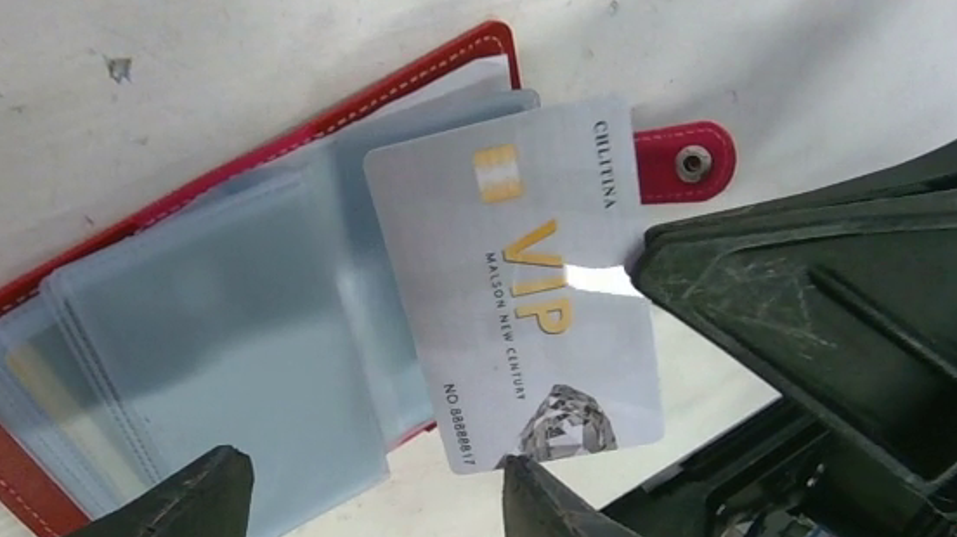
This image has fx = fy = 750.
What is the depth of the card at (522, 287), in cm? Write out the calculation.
Real size ≈ 4.9 cm
Opposite edges: (404, 306), (623, 272)
Size in pixels = √((623 - 404)² + (306 - 272)²) = 222 px
Distance = focal length × real size / size in pixels = 750 × 4.9 / 222 = 16.6 cm
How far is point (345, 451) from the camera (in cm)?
20.7
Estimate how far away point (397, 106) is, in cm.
17.8
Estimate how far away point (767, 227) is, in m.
0.151
